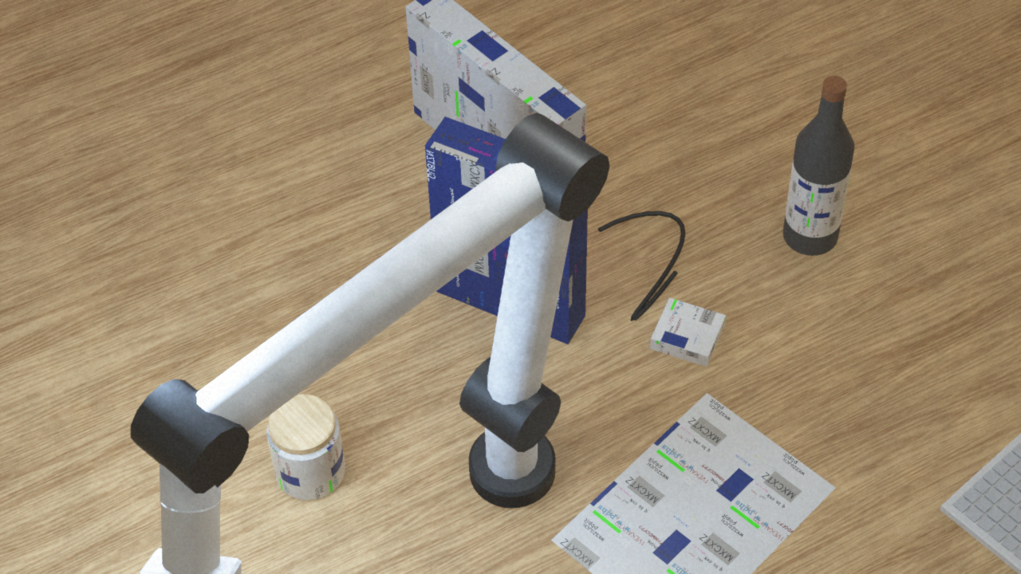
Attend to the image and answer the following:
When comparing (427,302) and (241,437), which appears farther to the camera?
(427,302)

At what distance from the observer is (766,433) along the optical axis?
8.479 feet

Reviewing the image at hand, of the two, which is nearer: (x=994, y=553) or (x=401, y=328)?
(x=994, y=553)

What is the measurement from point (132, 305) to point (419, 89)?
19.93 inches

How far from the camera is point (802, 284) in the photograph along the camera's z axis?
2.726 m

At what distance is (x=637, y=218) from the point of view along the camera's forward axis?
2.800m

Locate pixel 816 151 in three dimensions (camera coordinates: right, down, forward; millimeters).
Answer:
(392, -174, 2599)

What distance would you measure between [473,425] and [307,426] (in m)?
0.242

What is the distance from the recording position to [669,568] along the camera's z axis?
2470mm

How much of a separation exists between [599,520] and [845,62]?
0.857 metres

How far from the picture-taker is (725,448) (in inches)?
101.24

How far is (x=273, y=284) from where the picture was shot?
2741mm

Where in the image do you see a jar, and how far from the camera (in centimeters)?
[306, 447], 244.4 centimeters

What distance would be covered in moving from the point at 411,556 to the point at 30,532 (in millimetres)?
475

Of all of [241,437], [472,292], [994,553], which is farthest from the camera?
[472,292]

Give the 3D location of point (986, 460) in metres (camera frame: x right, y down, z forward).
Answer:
(0.600, 0.219, 2.555)

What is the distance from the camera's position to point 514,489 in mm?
2500

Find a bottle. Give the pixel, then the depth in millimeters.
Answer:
[820, 175], 2621 millimeters

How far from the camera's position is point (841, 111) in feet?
8.406
